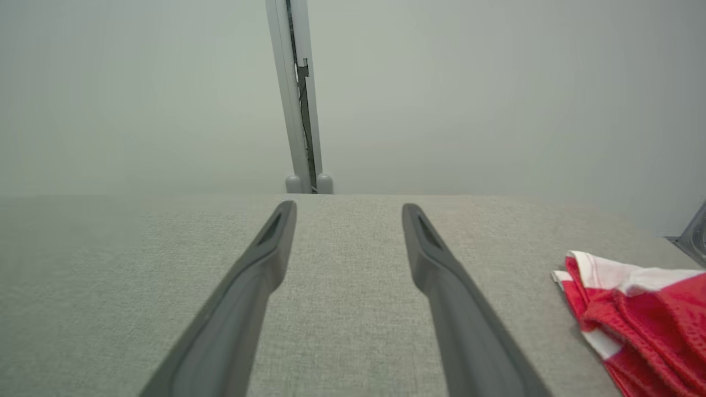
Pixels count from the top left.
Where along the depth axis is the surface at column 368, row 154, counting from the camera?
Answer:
0.621 m
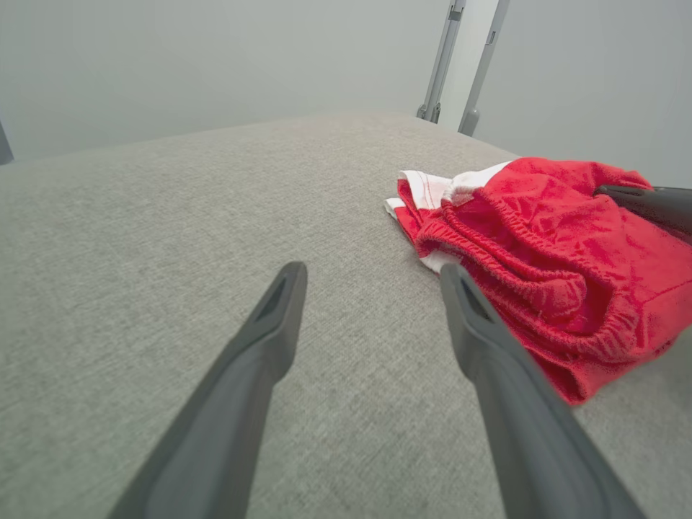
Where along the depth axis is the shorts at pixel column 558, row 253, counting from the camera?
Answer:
0.158 m
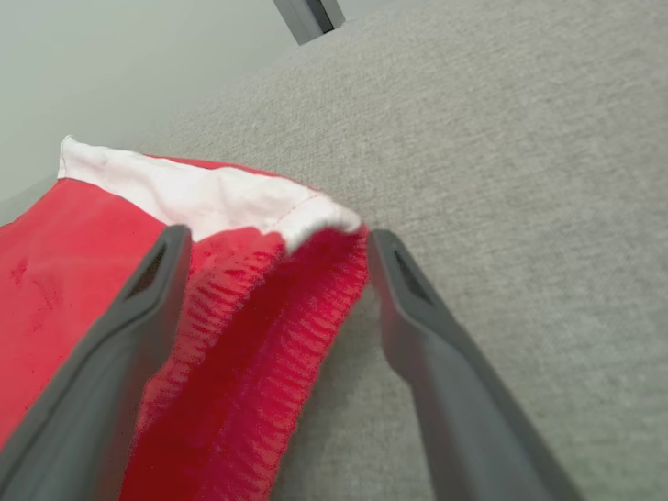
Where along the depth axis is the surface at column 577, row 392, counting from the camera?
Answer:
0.100 m
